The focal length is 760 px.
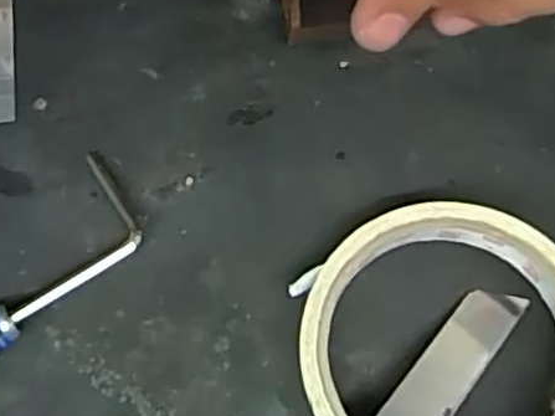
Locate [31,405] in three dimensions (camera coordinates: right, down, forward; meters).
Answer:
(-0.081, 0.065, 0.249)

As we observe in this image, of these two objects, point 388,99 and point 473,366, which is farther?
point 388,99

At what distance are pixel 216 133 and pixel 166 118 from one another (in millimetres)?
19

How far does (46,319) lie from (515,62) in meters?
0.196

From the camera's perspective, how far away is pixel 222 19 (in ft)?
0.927

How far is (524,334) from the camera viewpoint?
260mm

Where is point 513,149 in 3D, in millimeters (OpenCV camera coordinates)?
(86, -22, 279)

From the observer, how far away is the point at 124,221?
0.257m

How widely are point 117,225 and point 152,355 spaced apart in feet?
0.152

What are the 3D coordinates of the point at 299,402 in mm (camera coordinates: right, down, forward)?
(7, 64, 253)

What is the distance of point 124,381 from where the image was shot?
0.830 ft

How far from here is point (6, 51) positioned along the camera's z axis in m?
0.274

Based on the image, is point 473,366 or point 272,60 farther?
point 272,60

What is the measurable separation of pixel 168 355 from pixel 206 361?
0.013 m

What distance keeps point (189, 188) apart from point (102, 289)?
0.046 m

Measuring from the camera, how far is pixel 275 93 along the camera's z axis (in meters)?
0.278

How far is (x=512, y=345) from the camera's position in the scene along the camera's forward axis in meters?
0.259

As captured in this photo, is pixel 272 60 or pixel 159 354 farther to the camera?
pixel 272 60

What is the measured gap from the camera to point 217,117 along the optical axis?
0.901 feet

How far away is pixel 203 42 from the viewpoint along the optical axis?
0.919ft

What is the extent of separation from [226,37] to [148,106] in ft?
0.130
